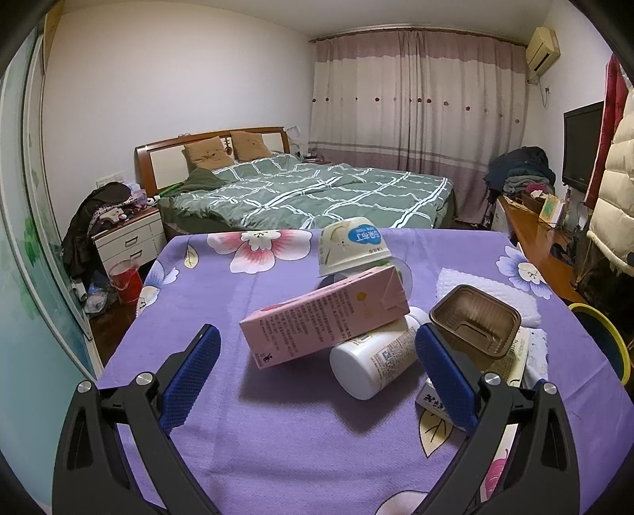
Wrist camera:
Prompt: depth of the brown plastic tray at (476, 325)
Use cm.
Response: 17.3

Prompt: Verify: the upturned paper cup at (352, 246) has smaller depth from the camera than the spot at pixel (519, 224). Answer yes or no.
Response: Yes

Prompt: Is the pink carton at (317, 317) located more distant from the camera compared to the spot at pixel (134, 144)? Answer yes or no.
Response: No

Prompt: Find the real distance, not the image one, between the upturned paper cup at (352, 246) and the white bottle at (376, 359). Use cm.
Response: 12.7

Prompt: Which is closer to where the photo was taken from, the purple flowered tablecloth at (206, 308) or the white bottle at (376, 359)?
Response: white bottle

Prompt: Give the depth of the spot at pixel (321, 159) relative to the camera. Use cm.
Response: 329.2

